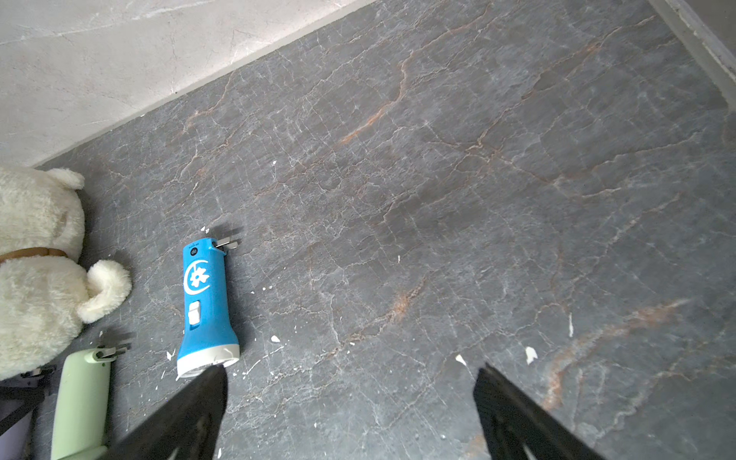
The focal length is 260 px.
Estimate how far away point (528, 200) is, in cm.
20.9
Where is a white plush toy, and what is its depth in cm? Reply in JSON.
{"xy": [55, 296], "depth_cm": 26.0}
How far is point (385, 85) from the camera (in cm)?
27.6
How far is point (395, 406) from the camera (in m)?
0.198
